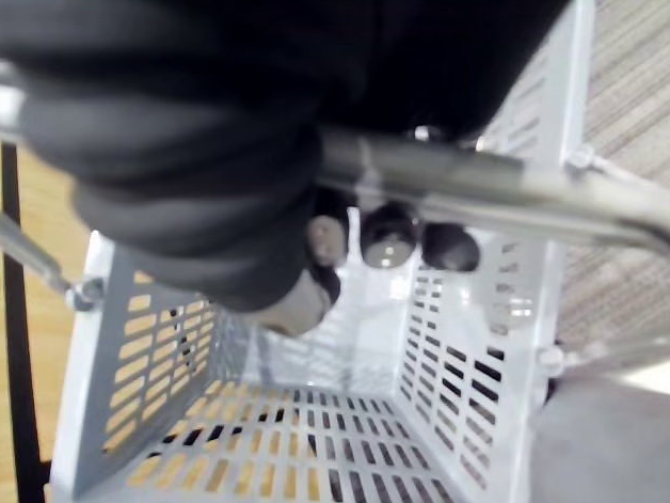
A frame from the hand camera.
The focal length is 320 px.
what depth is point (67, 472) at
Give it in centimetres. 15.5 cm
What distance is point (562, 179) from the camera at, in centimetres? 6.8 cm
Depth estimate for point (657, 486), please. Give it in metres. 0.108 m
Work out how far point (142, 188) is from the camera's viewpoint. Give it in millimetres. 48 mm
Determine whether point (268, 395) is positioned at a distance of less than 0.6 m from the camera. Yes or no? Yes
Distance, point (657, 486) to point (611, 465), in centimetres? 1.8 cm
